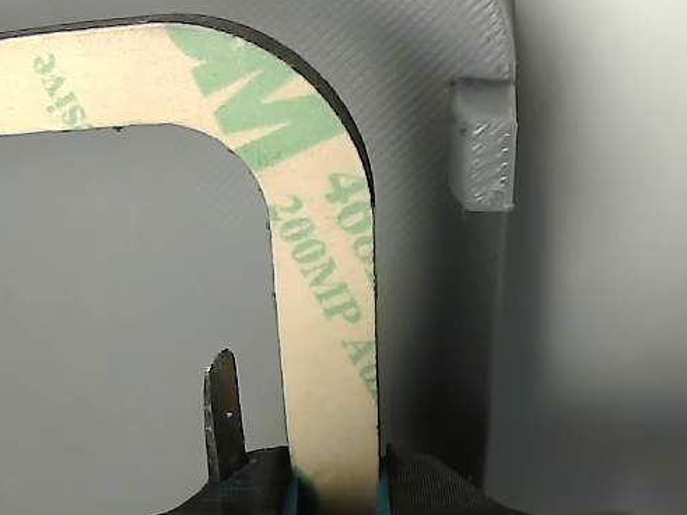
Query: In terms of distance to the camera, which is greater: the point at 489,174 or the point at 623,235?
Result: The point at 623,235
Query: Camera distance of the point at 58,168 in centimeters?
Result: Roughly 15.9cm
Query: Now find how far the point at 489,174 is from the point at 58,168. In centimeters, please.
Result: Roughly 7.8cm
